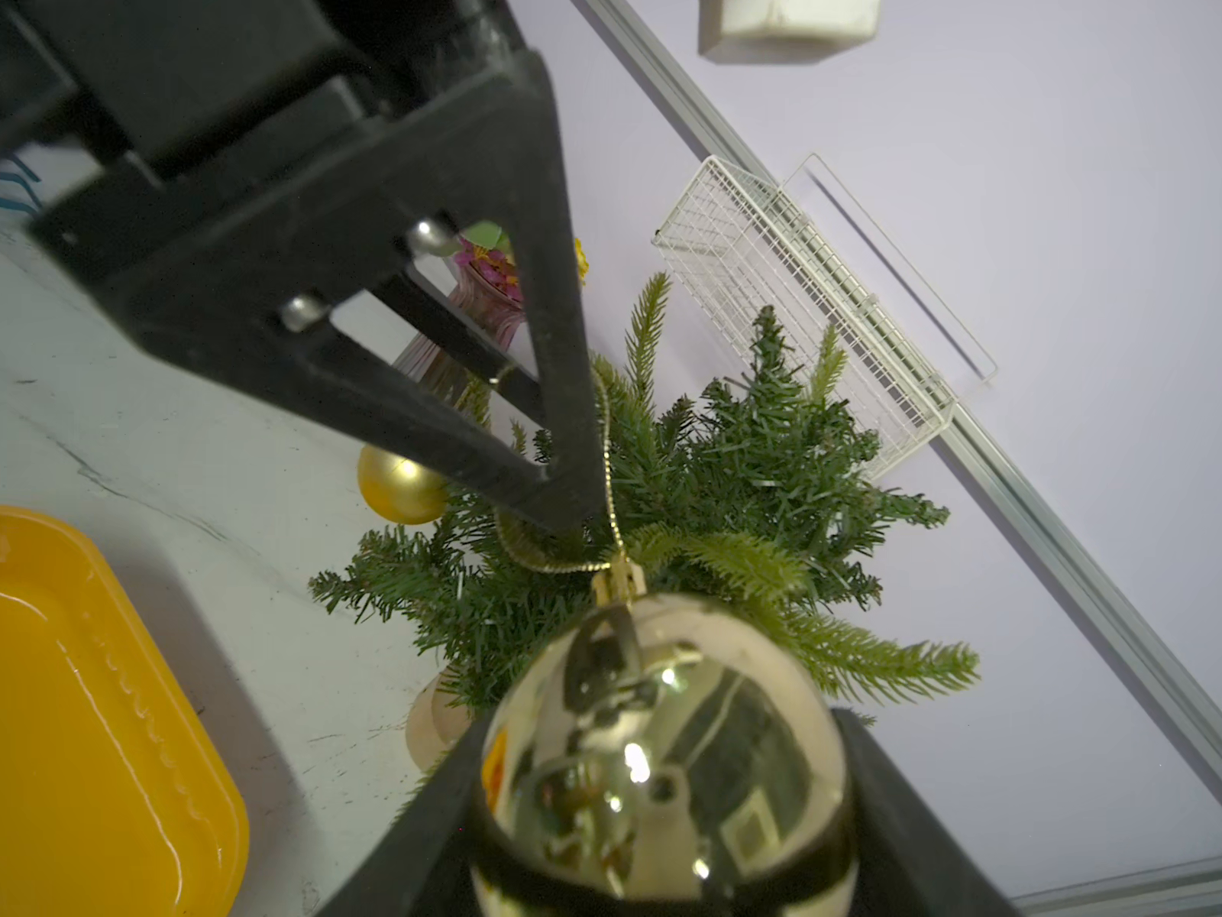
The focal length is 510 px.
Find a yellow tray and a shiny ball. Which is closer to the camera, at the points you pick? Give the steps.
Yellow tray: at (88, 807), depth ≈ 27.2 cm
Shiny ball: at (623, 720), depth ≈ 6.6 cm
Depths: 6.6 < 27.2
Answer: shiny ball
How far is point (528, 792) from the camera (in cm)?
6.3
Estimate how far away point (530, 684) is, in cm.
7.7
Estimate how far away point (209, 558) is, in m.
0.373
